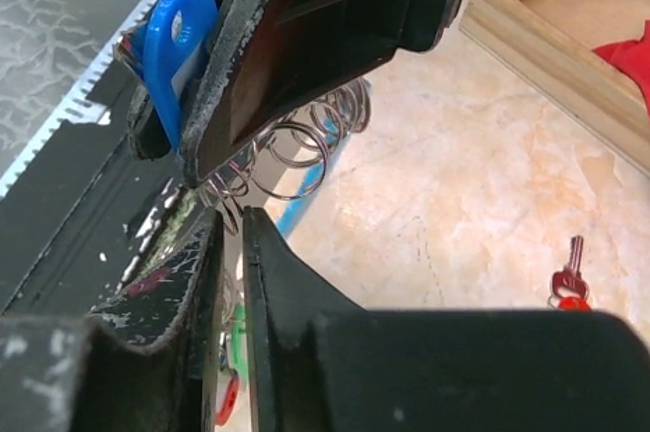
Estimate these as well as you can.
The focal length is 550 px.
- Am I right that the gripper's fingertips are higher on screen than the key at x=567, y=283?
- Yes
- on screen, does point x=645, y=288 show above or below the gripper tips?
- Below
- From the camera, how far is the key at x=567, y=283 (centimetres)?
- 37.3 centimetres
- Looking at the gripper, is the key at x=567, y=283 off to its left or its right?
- Right
